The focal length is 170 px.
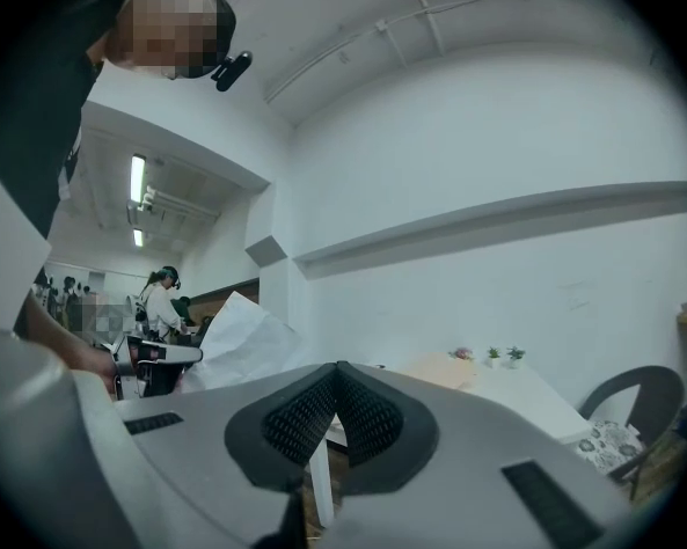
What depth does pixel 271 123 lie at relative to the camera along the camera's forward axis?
138.3 centimetres

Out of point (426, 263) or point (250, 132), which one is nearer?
point (426, 263)

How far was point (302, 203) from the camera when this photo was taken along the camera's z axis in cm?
130.1

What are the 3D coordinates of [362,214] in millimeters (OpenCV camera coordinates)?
(109, -347, 992)

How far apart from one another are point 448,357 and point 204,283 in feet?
11.073

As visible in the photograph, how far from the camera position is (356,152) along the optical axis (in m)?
1.097

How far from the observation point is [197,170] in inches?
77.58

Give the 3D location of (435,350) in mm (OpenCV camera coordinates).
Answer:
(474, 389, 810)

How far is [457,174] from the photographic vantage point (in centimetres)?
72.7

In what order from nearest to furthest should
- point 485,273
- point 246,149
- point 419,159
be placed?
1. point 485,273
2. point 419,159
3. point 246,149

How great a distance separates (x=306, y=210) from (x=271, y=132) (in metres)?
1.009

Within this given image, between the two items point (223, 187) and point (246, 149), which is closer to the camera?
point (246, 149)

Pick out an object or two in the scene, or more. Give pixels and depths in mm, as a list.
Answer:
- sheet [242, 338]: 279 mm

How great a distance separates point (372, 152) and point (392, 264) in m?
0.753

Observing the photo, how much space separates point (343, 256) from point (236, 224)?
174.3 cm

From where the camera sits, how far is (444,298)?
837mm

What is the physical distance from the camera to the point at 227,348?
26.1 centimetres

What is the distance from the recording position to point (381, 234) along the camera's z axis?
97.3cm
